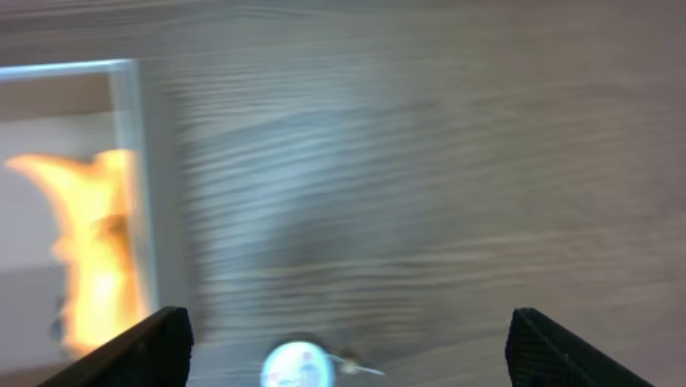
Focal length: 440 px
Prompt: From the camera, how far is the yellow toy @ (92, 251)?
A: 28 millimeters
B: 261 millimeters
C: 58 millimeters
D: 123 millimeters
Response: B

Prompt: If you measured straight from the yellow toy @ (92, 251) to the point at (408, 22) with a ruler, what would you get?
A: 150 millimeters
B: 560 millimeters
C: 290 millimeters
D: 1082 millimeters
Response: C

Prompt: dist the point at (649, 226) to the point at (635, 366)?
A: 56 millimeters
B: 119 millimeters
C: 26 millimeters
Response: B

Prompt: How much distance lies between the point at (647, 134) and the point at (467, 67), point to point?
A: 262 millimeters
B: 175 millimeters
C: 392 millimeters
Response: B

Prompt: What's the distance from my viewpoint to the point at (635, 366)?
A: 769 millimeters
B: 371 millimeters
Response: B

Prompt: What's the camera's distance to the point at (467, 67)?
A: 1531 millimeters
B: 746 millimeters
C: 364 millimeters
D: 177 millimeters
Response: C

